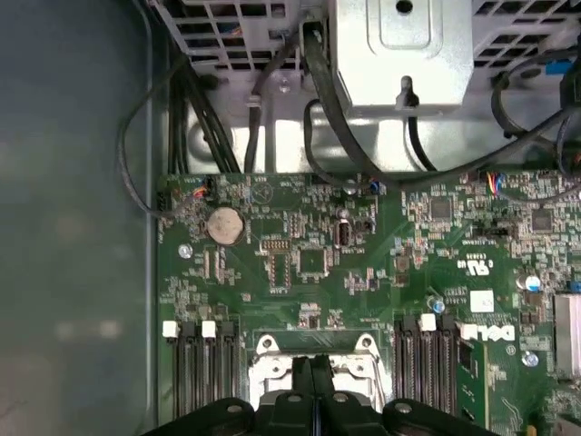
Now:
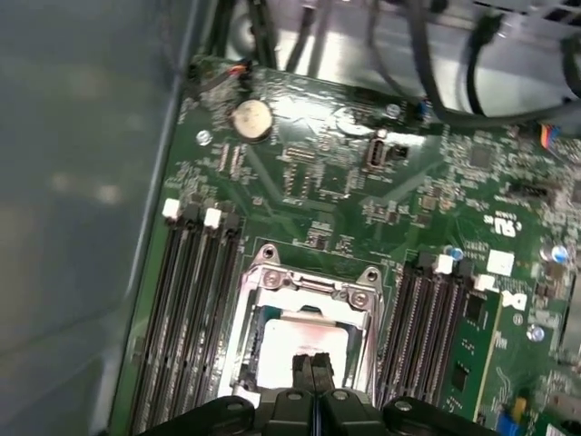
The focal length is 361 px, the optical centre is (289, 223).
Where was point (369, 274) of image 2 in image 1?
[364, 341]
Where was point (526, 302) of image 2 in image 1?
[514, 332]
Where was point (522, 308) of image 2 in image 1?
[512, 338]
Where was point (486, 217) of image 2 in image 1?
[458, 263]
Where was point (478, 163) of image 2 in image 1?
[440, 215]
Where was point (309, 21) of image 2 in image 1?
[256, 117]
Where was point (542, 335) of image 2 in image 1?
[536, 360]
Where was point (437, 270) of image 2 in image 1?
[423, 328]
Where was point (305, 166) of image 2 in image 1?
[282, 256]
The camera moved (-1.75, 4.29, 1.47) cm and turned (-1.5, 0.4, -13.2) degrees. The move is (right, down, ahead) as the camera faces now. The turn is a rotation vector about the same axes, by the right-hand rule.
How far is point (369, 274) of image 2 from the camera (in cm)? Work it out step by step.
In image 1: (364, 341)
Lens distortion: small
Without the rotation = (364, 341) rotated by (1.5, -0.4, 13.2) degrees = (333, 344)
Disparity in y = 344 - 274 = 70 px
Pixels from centre = 344 - 223 = 121 px
Depth = (focal length * move down - pixels from centre * move ahead) / disparity = (361 * 4.29 - 121 * 1.47) / 70 = (1548.69 - 177.87) / 70 = 1370.82 / 70 = 19.6 cm
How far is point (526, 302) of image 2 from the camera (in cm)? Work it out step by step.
In image 1: (514, 332)
Lens distortion: small
Without the rotation = (514, 332) rotated by (1.5, -0.4, 13.2) degrees = (479, 369)
Disparity in y = 369 - 302 = 67 px
Pixels from centre = 369 - 223 = 146 px
Depth = (focal length * move down - pixels from centre * move ahead) / disparity = (361 * 4.29 - 146 * 1.47) / 67 = (1548.69 - 214.62) / 67 = 1334.07 / 67 = 19.9 cm
